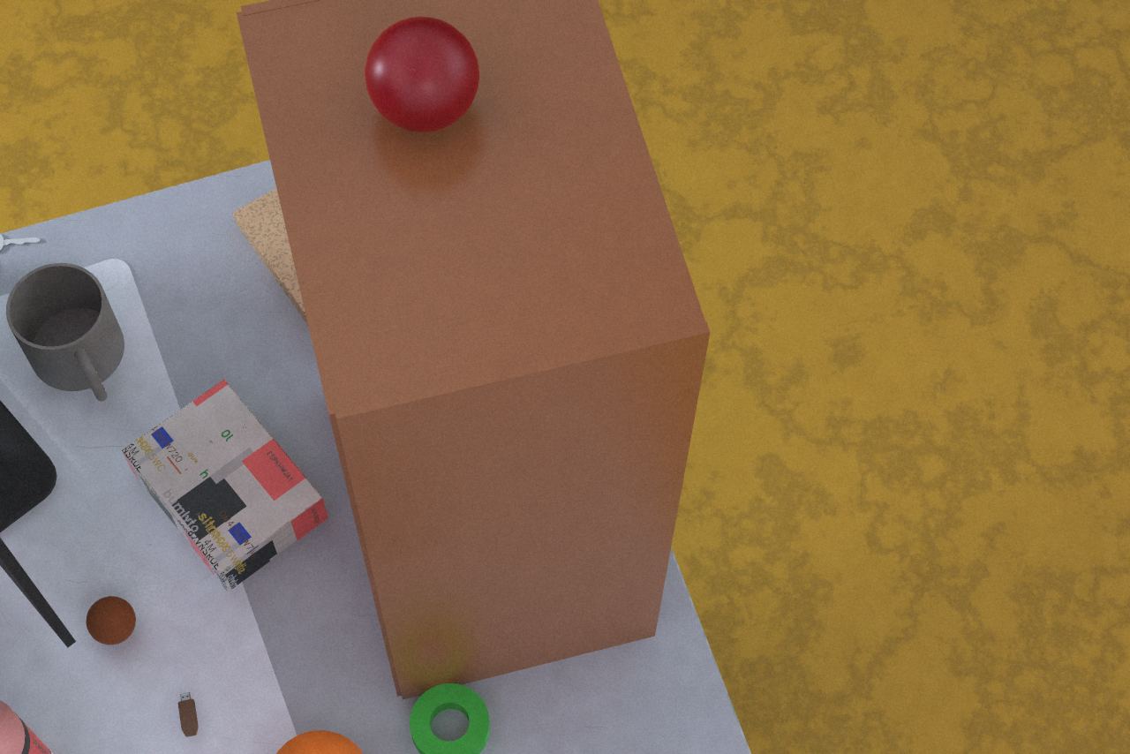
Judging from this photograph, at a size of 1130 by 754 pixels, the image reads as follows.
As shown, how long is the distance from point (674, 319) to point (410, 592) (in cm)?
35.2

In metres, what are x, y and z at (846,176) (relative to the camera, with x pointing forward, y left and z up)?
(2.485, -0.378, 0.270)

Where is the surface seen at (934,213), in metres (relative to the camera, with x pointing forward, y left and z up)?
(2.462, -0.492, 0.218)

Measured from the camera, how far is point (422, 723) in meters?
1.49

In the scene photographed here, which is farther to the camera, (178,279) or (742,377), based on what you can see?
(742,377)

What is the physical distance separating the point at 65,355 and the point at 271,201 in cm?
24.6

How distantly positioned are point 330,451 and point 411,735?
0.884 ft

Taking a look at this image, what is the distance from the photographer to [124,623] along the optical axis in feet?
4.95

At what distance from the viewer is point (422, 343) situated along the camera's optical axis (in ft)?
3.42

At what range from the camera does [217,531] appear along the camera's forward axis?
5.008ft

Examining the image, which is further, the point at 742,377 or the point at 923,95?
the point at 923,95

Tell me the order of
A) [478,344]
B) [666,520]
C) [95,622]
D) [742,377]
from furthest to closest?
[742,377]
[95,622]
[666,520]
[478,344]

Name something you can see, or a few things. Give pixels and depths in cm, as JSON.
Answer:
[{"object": "ball", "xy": [422, 74], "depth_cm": 104.8}]

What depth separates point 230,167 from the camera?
2.48 meters

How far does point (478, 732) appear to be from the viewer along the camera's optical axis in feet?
4.88

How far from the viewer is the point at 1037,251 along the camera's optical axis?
2.44 m

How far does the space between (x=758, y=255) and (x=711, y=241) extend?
0.07 metres

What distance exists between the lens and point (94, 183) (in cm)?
246.5
